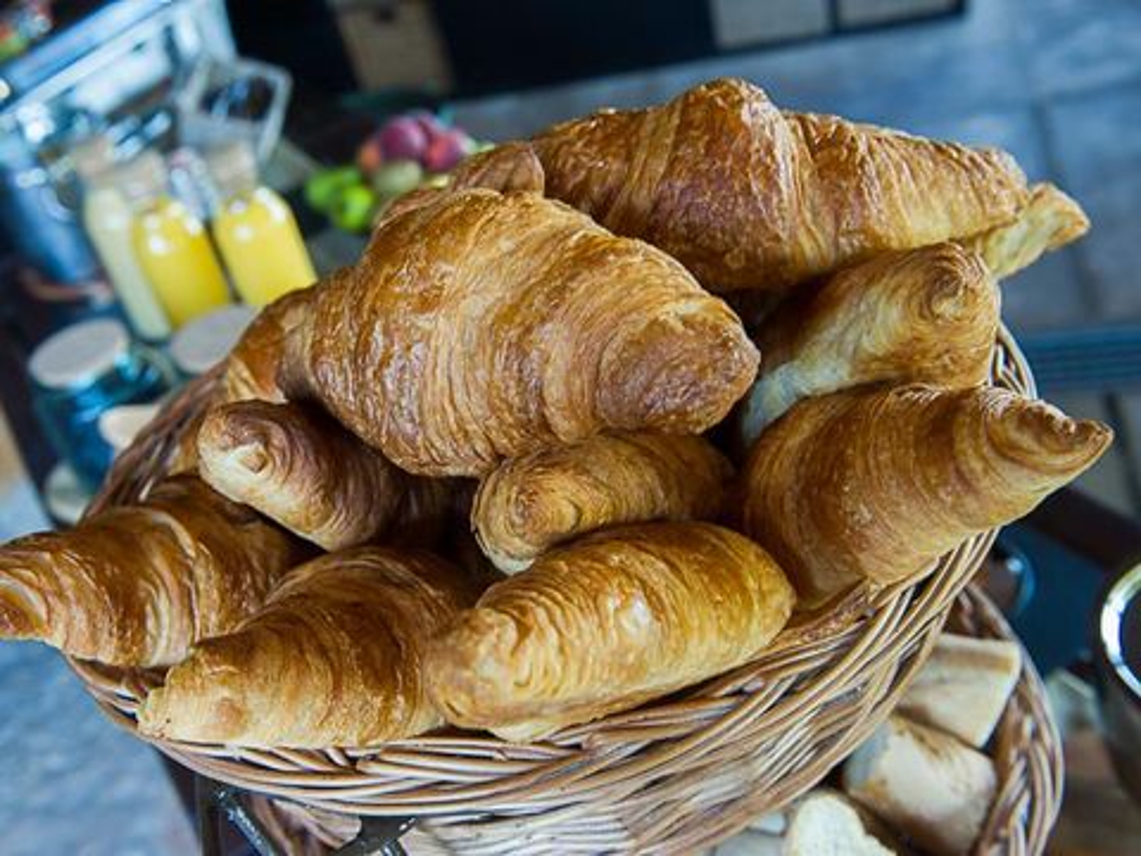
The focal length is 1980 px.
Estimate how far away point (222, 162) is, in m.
1.42
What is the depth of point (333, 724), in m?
0.75
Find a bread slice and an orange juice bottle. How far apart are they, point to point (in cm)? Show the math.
Bread slice: pixel (963, 688), depth ≈ 88.7 cm
Orange juice bottle: pixel (174, 250), depth ≈ 140.1 cm
Gap in the image plane ≈ 51.6 cm
Depth gap = 140.1 - 88.7 = 51.4 cm
Distance = √(gap in the image plane² + depth gap²) = √(51.6² + 51.4²) = 72.8 cm
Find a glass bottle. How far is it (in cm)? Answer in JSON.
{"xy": [120, 241], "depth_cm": 143.6}
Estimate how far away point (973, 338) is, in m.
0.78
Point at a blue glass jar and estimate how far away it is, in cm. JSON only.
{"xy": [91, 388], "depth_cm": 131.0}
